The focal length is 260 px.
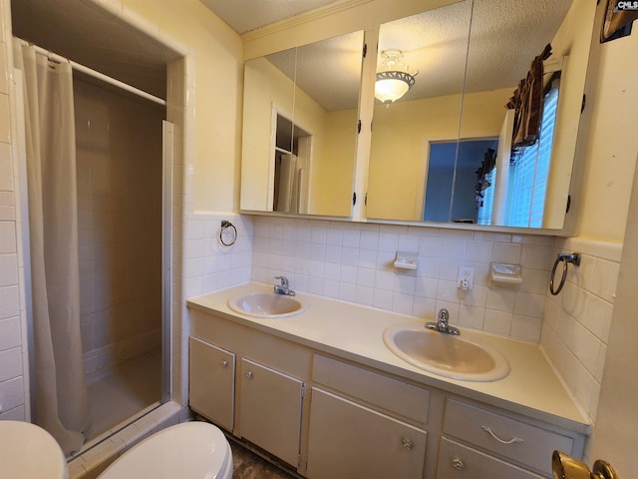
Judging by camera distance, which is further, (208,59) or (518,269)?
(208,59)

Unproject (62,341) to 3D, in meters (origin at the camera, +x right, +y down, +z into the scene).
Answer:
(-1.24, 0.49, 1.26)

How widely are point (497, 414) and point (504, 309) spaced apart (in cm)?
54

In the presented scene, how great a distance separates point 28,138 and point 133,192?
114 centimetres

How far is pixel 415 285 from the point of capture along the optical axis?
4.64ft

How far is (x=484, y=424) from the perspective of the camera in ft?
2.82

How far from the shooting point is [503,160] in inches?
44.3

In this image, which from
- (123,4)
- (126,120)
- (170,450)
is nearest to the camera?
(170,450)

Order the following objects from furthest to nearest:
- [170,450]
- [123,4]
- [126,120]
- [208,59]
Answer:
[126,120]
[208,59]
[123,4]
[170,450]

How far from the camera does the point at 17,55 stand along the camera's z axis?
0.95 metres

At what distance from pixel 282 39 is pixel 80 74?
126 centimetres

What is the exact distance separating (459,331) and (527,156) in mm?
820

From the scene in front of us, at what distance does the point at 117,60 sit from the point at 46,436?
1.71m

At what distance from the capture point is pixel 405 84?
130 cm

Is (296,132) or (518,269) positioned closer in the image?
(518,269)

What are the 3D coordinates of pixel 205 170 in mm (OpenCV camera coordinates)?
(-666, -408, 1534)

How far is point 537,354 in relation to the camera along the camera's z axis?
110cm

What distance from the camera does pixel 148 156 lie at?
2.16 m

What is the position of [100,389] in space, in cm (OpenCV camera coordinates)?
(-149, 102, 177)

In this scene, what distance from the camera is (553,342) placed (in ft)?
3.39

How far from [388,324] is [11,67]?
1.78 m

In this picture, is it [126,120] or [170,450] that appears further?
[126,120]

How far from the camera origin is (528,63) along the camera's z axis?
1.06 m
